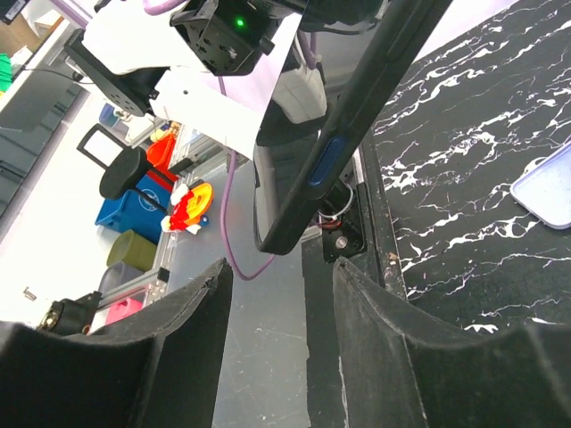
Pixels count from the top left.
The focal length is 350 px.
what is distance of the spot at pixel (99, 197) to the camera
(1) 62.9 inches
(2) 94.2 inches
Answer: (2)
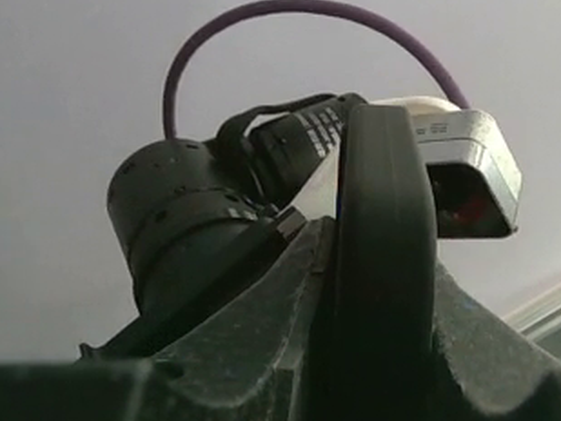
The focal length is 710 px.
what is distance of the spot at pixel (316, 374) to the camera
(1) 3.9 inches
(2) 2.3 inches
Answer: (1)
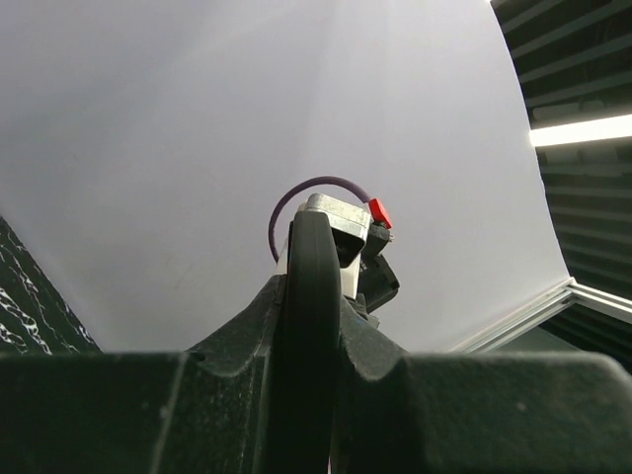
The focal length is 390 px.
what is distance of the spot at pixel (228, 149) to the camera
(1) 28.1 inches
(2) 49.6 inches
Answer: (1)
